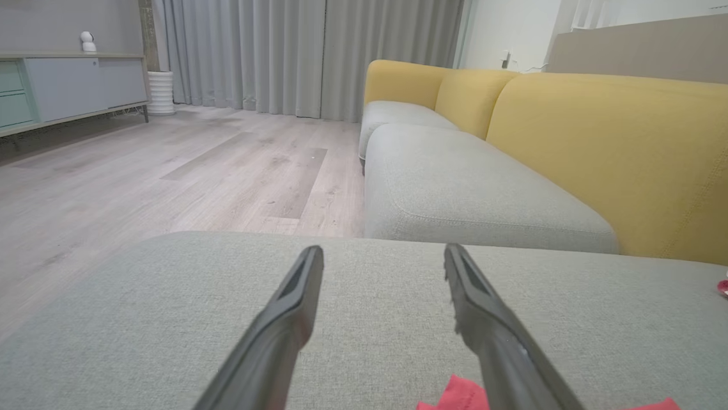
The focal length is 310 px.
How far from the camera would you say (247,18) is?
3.37 meters

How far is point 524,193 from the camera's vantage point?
2.482ft

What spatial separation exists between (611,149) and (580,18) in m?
1.23

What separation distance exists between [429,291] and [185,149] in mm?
2176

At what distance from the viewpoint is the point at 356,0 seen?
333.4 centimetres

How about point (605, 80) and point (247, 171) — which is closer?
point (605, 80)

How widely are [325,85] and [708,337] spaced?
3.75 m

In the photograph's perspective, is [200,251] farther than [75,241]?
No

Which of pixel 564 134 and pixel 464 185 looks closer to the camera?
pixel 464 185

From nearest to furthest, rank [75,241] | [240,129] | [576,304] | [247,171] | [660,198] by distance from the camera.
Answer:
[576,304]
[660,198]
[75,241]
[247,171]
[240,129]

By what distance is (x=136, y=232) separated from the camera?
110.1 centimetres

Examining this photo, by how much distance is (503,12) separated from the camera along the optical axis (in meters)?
2.32

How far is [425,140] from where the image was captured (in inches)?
48.65

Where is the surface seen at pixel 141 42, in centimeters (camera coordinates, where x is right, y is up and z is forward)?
(-199.6, 145.9, 293.0)

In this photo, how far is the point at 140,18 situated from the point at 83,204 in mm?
2418

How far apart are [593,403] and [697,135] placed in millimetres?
689

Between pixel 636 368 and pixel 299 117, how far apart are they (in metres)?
3.75

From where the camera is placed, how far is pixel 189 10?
3323mm

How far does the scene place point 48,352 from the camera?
246 millimetres

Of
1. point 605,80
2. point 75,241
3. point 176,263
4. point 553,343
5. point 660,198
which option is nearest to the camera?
point 553,343

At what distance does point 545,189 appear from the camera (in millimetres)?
819

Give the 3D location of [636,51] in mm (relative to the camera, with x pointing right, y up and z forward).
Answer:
(1020, 581, 1115)

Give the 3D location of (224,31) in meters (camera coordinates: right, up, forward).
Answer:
(-1.446, 1.808, 3.409)
